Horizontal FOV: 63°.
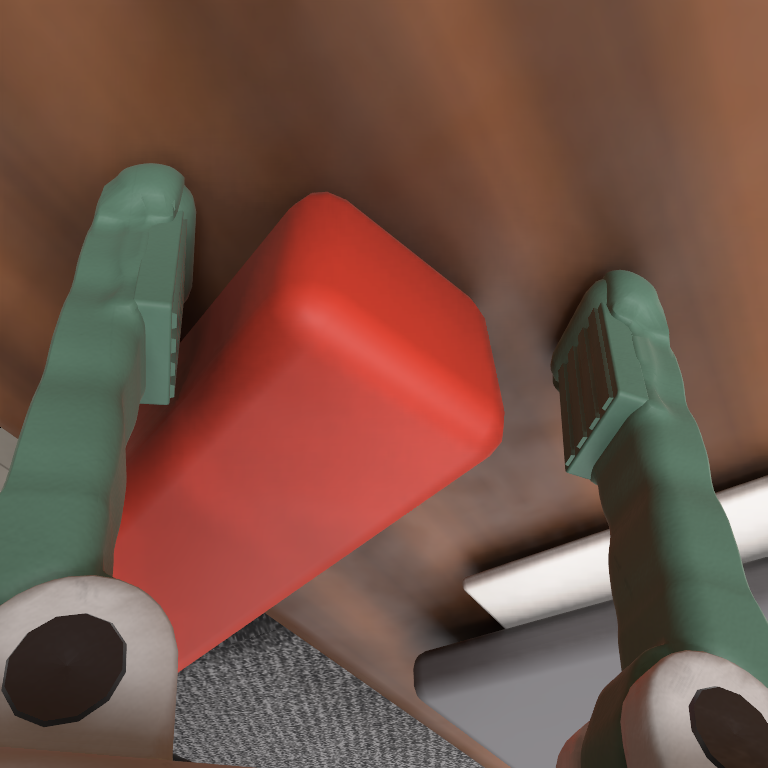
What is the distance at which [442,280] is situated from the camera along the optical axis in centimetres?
12.6

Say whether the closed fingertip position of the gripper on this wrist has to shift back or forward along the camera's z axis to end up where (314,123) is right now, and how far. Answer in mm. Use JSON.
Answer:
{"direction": "back", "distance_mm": 19}

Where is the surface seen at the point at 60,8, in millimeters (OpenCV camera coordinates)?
(-53, -62, 103)

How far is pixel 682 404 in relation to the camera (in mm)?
111

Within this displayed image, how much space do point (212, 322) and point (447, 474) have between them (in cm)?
5.3

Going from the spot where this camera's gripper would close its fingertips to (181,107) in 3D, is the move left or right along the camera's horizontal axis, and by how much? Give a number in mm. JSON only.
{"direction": "left", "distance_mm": 38}

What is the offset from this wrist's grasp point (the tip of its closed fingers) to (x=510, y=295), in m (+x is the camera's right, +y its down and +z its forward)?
(0.027, 0.002, 0.005)

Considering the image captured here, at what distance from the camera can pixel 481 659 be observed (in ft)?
0.693

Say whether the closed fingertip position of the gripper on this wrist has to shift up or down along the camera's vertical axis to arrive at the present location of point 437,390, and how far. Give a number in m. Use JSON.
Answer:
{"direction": "down", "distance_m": 0.023}

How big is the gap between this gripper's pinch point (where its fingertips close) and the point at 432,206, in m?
0.019

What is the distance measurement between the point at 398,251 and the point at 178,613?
0.095 meters

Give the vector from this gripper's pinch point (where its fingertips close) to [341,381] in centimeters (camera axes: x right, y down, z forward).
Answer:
(-0.8, 2.1, -3.8)

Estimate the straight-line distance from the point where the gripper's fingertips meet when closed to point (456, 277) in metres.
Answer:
0.015

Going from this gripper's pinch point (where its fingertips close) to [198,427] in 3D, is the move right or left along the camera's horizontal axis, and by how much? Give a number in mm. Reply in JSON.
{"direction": "left", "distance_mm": 32}

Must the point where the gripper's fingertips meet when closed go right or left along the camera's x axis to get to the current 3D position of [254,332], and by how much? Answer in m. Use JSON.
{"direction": "left", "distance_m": 0.021}

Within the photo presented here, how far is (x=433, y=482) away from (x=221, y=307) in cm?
5.2

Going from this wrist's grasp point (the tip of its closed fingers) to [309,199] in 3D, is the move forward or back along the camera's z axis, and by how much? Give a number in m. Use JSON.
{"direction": "back", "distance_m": 0.019}

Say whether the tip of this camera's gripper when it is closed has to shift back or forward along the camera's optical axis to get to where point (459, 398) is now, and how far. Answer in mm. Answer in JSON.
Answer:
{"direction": "back", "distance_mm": 30}

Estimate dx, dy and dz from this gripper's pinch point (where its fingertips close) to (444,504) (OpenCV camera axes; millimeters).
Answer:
(17, 58, 54)

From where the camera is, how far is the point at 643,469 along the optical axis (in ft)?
0.326
